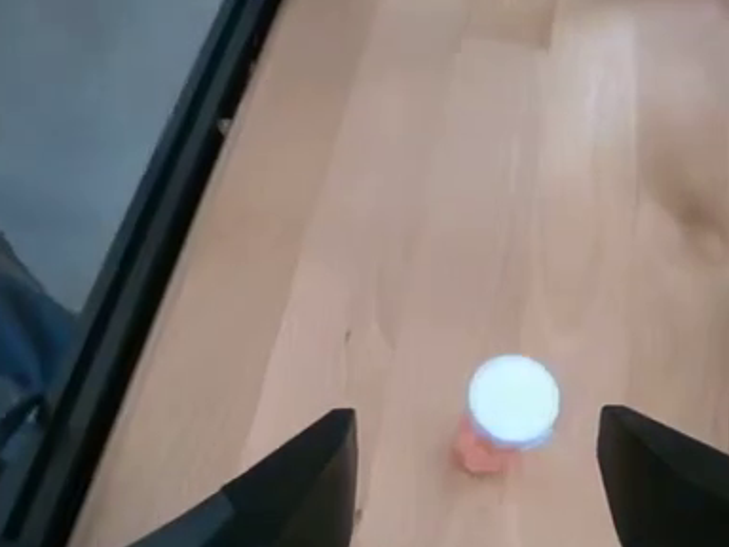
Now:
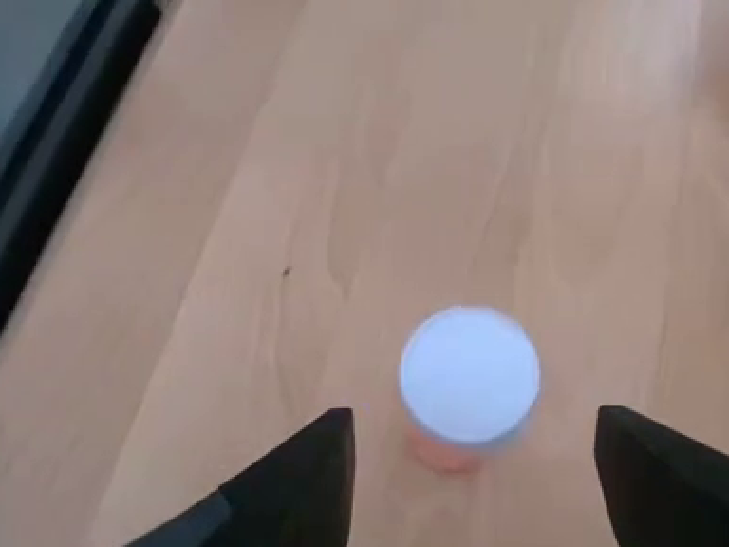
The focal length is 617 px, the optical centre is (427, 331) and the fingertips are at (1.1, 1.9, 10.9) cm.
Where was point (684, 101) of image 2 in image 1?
[630, 187]
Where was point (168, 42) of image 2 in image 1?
[235, 154]
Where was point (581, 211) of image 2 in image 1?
[563, 276]
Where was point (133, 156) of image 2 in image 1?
[218, 246]
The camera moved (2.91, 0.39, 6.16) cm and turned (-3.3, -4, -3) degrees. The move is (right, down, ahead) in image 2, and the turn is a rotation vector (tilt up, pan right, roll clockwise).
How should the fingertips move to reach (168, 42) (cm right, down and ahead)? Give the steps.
Same point in image 1: (235, 154)
Lens distortion: small
Corrected for the turn = (235, 154) rotated by (3.3, 4, 3) degrees = (289, 110)
Shift in x = 289 - 168 = 121 px
Pixels from centre = 289 - 427 = -138 px
Depth = (focal length · move right - pixels from centre · move ahead) / shift = (617 · 2.91 - (-138) · 6.16) / 121 = (1795.47 - (-850.08)) / 121 = 2645.55 / 121 = 21.9 cm
Right of the camera = (x - centre x) · depth / focal length = (168 - 427) · 21.9 / 617 = -9.2 cm
Down from the camera = (y - centre y) · depth / focal length = (42 - 331) · 21.9 / 617 = -10.3 cm
Offset = (right, down, depth) - fingertips = (-9.2, -10.3, 21.9) - (1.1, 1.9, 10.9) = (-10.3, -12.2, 11.0) cm
If I closed now, would that point be between the fingertips? no
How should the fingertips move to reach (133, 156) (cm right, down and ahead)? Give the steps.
Same point in image 1: (218, 246)
Lens distortion: small
Corrected for the turn = (218, 246) rotated by (3.3, 4, 3) degrees = (269, 202)
Shift in x = 269 - 133 = 136 px
Pixels from centre = 269 - 427 = -158 px
Depth = (focal length · move right - pixels from centre · move ahead) / shift = (617 · 2.91 - (-158) · 6.16) / 136 = (1795.47 - (-973.28)) / 136 = 2768.75 / 136 = 20.4 cm
Right of the camera = (x - centre x) · depth / focal length = (133 - 427) · 20.4 / 617 = -9.7 cm
Down from the camera = (y - centre y) · depth / focal length = (156 - 331) · 20.4 / 617 = -5.8 cm
Offset = (right, down, depth) - fingertips = (-9.7, -5.8, 20.4) - (1.1, 1.9, 10.9) = (-10.8, -7.7, 9.5) cm
If I closed now, would that point be between the fingertips? no
